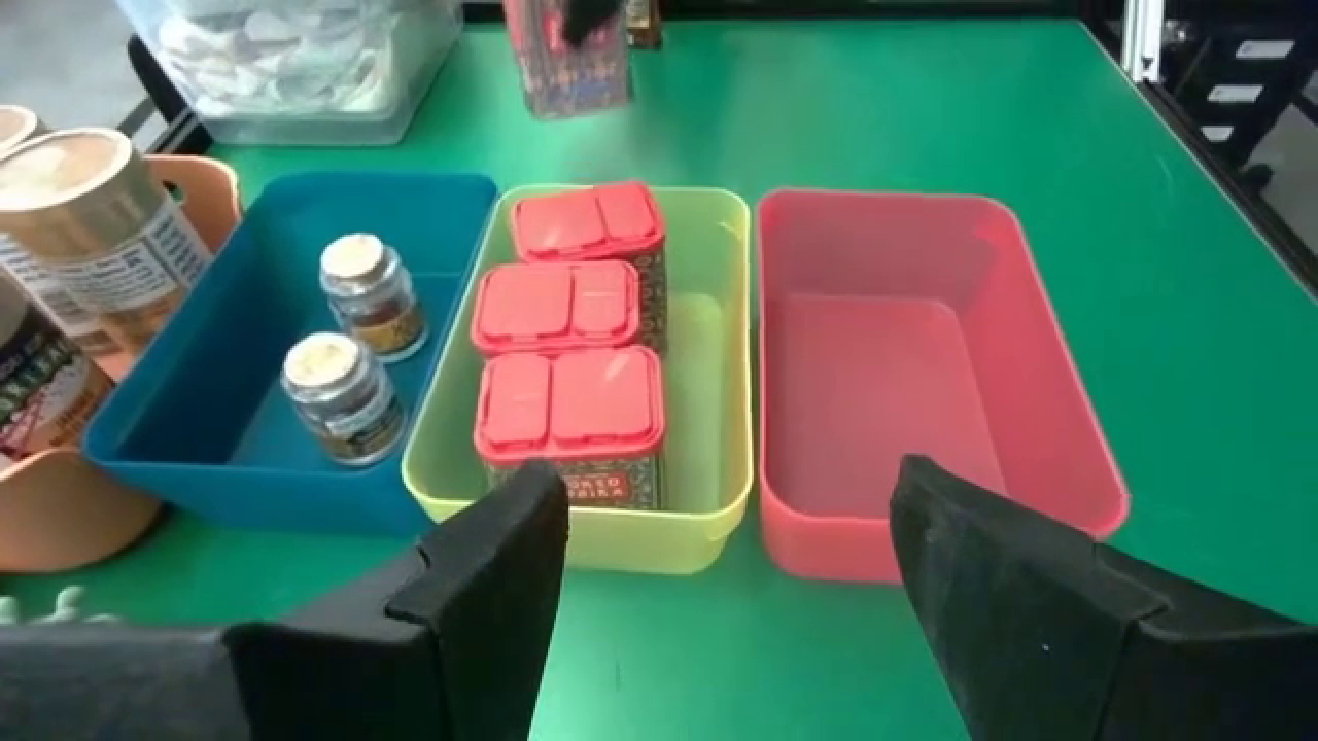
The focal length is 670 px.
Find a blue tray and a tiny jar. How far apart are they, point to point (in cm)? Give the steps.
Blue tray: pixel (198, 435), depth ≈ 29.8 cm
Tiny jar: pixel (363, 274), depth ≈ 31.5 cm
Difference in the image plane ≈ 10.0 cm
Depth difference = 31.5 - 29.8 = 1.7 cm
Straight-line distance = √(difference in the image plane² + depth difference²) = √(10.0² + 1.7²) = 10.1 cm
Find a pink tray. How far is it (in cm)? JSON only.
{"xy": [913, 346], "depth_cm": 36.2}
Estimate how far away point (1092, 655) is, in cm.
6.2
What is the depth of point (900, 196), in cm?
33.6
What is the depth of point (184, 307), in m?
0.293
